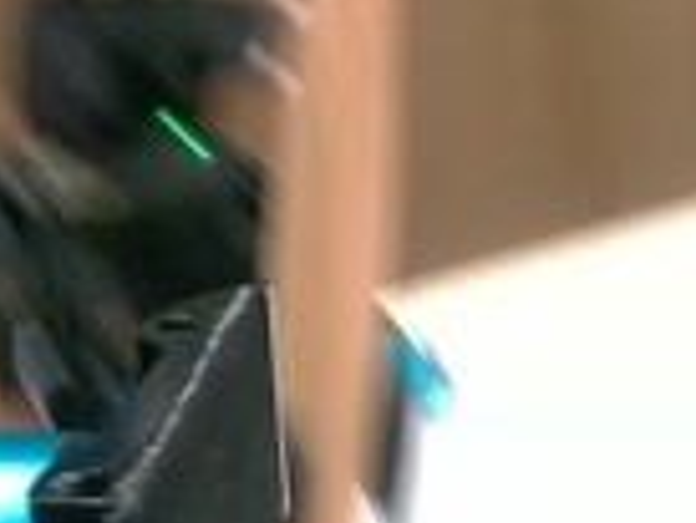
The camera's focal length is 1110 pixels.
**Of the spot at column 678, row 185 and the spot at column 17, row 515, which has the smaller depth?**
spot at column 17, row 515

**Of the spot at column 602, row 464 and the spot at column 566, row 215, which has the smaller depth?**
spot at column 602, row 464

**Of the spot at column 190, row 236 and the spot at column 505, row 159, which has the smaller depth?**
spot at column 190, row 236

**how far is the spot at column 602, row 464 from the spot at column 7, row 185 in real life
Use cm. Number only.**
28.3

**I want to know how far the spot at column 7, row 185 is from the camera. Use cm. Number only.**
24.8

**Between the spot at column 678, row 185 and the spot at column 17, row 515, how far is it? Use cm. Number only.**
205.7

